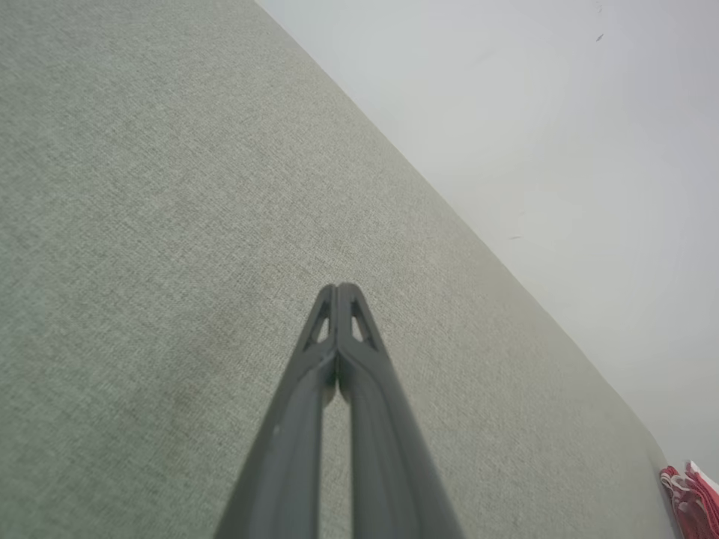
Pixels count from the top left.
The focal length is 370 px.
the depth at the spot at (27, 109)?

14.4 centimeters

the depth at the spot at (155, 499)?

11.2 centimeters

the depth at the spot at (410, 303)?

25.2 centimeters

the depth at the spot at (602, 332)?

72.3 centimeters

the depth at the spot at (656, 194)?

57.8 centimeters

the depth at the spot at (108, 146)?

16.1 centimeters

